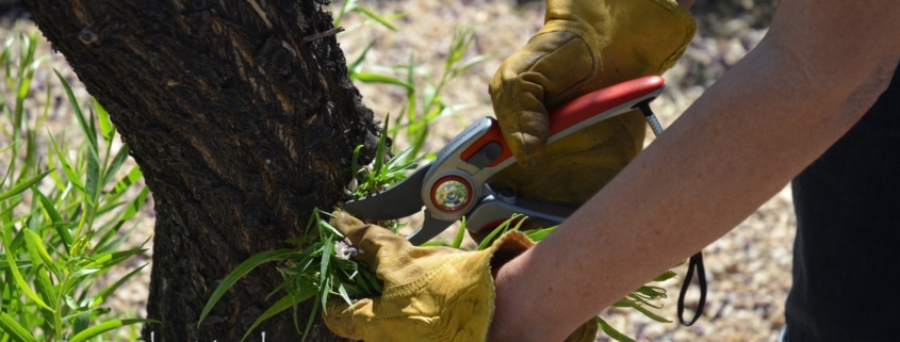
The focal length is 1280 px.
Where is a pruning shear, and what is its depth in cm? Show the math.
Location: (491, 156)
Opposite edges: (344, 207), (660, 130)
Size in pixels = sqrt((660 - 344)^2 + (207 - 130)^2) = 325 px
True size ≈ 20.6 cm
Depth = focal length * true size / size in pixels = 1280 * 20.6 / 325 = 81.1 cm
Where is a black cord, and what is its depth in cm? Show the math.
Location: (686, 285)
Opposite edges: (688, 325), (699, 251)
Size in pixels = sqrt((699 - 688)^2 + (325 - 251)^2) = 75 px
True size ≈ 4.8 cm
Depth = focal length * true size / size in pixels = 1280 * 4.8 / 75 = 81.9 cm
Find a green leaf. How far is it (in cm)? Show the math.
Location: (242, 273)
Opposite edges: (197, 321), (287, 248)
Size in pixels = sqrt((287 - 197)^2 + (321 - 248)^2) = 116 px
True size ≈ 7.1 cm
Depth = focal length * true size / size in pixels = 1280 * 7.1 / 116 = 78.3 cm
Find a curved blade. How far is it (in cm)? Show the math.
Location: (392, 199)
Opposite edges: (352, 214), (430, 167)
Size in pixels = sqrt((430 - 352)^2 + (214 - 167)^2) = 91 px
True size ≈ 5.9 cm
Depth = focal length * true size / size in pixels = 1280 * 5.9 / 91 = 83.0 cm
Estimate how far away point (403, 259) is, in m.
0.77
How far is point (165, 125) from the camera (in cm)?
74.3
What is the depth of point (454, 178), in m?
0.81
